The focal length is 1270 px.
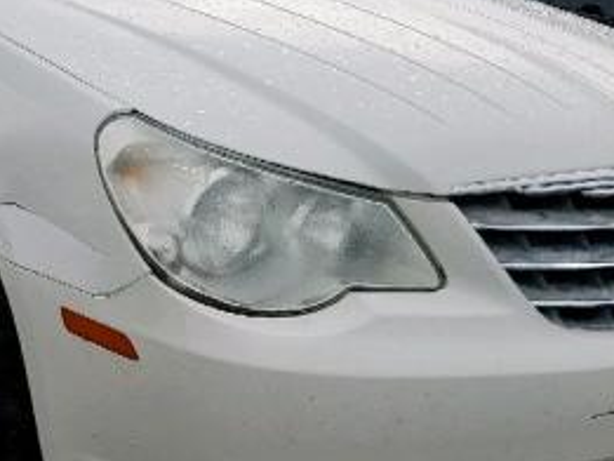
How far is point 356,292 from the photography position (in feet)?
6.96

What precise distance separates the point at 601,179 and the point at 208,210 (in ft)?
2.38

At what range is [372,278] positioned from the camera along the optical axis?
7.05ft

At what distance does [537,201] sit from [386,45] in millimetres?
532

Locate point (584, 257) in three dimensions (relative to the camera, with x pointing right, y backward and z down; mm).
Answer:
(480, -2292, 49)

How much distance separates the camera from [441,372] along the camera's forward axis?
2077 millimetres

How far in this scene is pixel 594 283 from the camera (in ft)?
7.53

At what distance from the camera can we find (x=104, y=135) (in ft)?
7.07

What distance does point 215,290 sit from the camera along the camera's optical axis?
207cm

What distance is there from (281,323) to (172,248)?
217mm

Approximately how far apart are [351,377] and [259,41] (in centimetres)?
80

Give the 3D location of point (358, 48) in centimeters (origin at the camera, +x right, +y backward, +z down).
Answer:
(10, -259, -36)

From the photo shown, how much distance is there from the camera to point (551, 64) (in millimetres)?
2708

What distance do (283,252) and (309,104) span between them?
0.30 meters

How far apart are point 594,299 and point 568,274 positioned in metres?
0.06

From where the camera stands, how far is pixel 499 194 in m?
2.24

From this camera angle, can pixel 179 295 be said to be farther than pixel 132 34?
No

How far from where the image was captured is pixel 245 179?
2.12 m

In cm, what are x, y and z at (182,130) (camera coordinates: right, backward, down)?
(-21, -214, -17)
